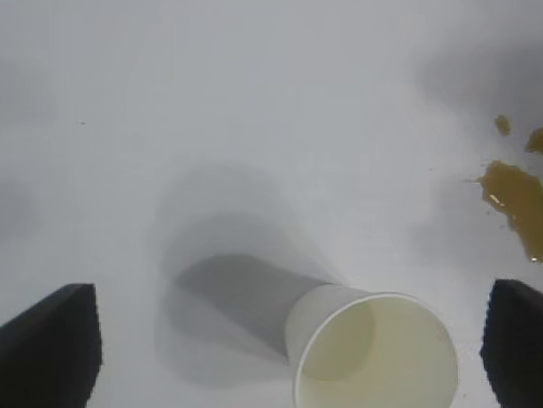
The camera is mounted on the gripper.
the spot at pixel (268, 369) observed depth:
12.2 inches
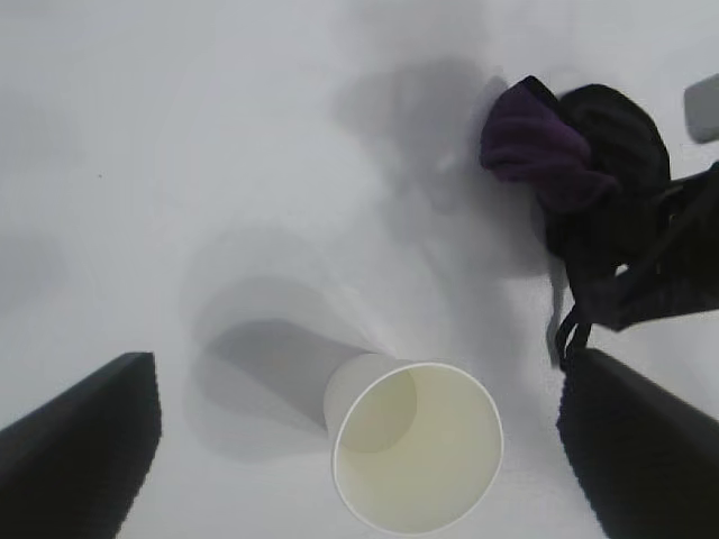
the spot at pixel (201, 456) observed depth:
11.5 inches
